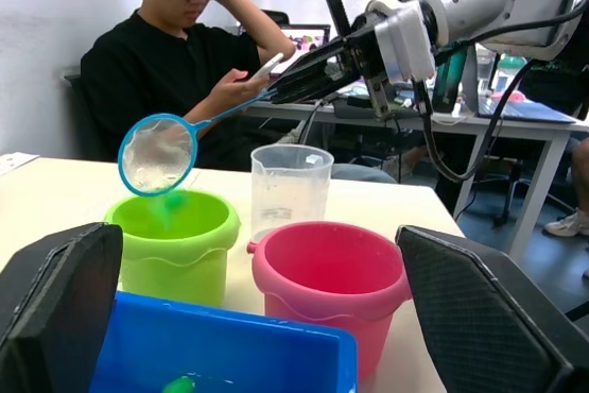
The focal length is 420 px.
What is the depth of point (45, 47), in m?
0.837
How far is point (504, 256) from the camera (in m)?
0.074
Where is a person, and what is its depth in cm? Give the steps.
Position in the image: (188, 61)
Edge pixels: (82, 76), (253, 4)
Apparent span = √((253 − 82)² + (76 − 4)²) = 186 px
Actual span ≈ 45.2 cm
Distance from the camera = focal length × actual span / apparent span = 420 × 45.2 / 186 = 102.1 cm
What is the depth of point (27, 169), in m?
0.709
